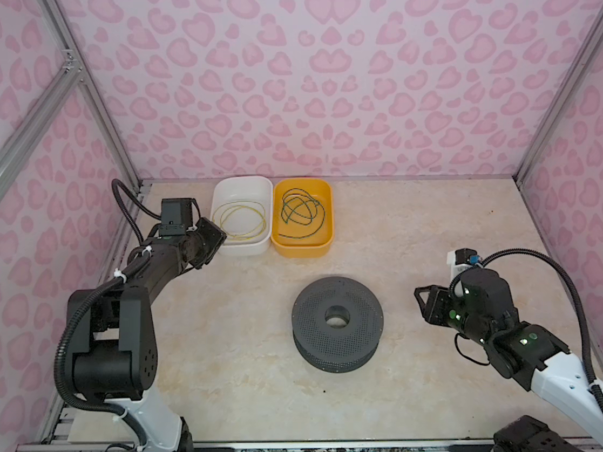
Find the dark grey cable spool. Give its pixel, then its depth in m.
(325, 348), 0.831 m
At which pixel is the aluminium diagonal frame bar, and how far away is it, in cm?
(58, 89), 86.5 cm
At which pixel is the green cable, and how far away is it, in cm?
(303, 216), 109.0 cm
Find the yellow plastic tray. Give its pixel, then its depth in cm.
(303, 209), 115.2 cm
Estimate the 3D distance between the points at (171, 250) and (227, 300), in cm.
34.5
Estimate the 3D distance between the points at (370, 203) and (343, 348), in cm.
47.8
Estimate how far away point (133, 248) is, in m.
1.079
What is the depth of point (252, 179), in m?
1.144
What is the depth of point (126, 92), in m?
1.034
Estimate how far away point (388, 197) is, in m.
1.189
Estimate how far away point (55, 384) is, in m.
0.423
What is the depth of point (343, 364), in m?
0.877
